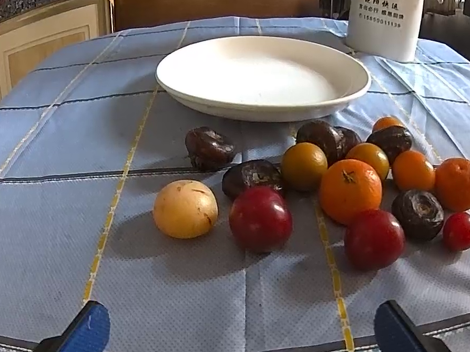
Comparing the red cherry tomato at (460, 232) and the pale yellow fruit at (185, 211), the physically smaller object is the red cherry tomato.
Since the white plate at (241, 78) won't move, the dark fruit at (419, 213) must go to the left in the image to meet it.
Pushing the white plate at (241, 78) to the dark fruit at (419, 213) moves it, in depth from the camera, closer
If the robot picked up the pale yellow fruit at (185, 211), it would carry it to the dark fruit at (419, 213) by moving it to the right in the frame.
